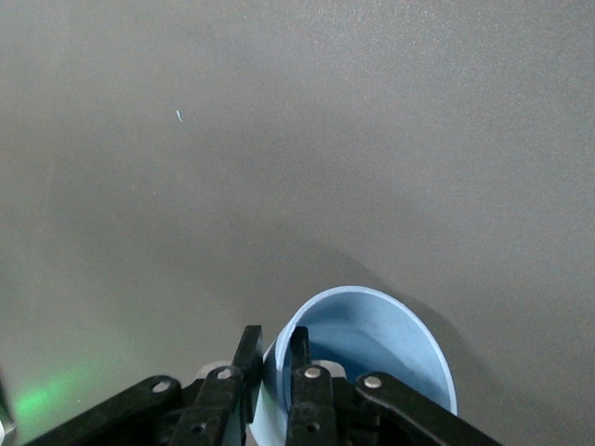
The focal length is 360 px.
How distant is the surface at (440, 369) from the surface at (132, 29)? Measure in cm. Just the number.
30
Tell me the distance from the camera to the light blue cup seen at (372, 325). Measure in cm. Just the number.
19
